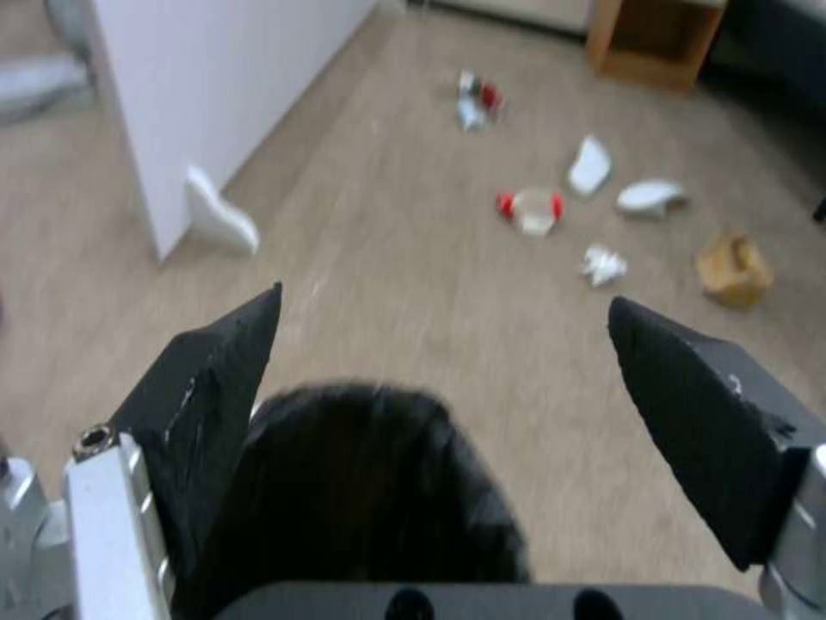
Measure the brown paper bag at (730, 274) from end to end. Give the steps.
Physical size ≈ 15.9 cm
Edge pixels: (710, 296), (757, 248)
Size in pixels = √((757 − 710)² + (296 − 248)²) = 67 px
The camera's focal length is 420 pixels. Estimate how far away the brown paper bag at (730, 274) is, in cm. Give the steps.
Depth = focal length × physical size / size in pixels = 420 × 15.9 / 67 = 99.7 cm
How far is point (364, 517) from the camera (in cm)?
37.6
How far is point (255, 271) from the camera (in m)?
0.826
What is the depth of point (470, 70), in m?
1.619
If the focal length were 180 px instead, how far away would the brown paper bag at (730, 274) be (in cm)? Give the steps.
Depth = focal length × physical size / size in pixels = 180 × 15.9 / 67 = 42.7 cm
